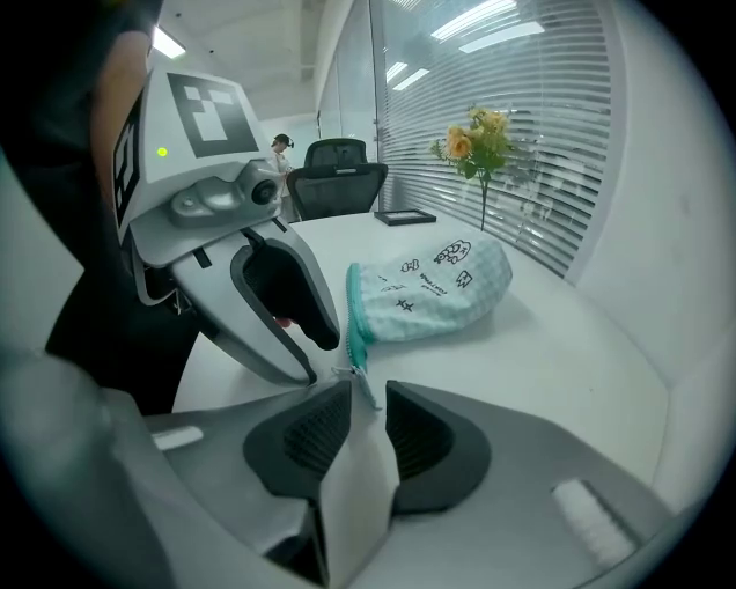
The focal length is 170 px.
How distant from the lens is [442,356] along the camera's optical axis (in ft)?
0.505

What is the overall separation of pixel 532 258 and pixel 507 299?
239 millimetres

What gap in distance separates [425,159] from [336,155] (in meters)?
0.412

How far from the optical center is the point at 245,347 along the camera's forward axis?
2.79 inches

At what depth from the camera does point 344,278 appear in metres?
0.260

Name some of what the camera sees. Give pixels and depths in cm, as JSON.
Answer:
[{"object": "black office chair", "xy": [336, 171], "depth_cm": 74.0}]

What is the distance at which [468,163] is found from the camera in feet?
0.960

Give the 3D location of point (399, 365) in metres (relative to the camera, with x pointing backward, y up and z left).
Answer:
(-0.151, -0.064, -0.029)

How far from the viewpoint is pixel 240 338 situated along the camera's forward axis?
7.0cm

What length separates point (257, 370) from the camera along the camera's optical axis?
81 mm

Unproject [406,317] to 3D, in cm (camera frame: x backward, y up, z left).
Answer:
(-16.8, -2.3, -3.8)

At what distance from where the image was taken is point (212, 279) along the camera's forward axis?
68mm

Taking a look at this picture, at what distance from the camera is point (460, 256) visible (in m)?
0.187

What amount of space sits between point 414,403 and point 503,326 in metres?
0.171

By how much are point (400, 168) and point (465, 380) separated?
39.37 inches

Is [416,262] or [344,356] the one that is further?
[416,262]

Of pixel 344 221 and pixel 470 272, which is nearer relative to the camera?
pixel 470 272

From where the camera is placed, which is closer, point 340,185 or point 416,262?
point 416,262
